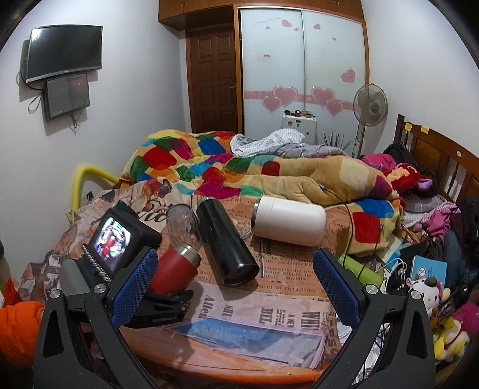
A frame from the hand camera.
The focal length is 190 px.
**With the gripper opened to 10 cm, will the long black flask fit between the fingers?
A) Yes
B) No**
A) Yes

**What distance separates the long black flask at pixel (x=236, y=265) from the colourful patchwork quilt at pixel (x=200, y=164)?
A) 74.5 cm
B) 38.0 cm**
A) 74.5 cm

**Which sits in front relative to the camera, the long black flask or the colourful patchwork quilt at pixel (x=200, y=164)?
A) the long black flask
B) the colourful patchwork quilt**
A) the long black flask

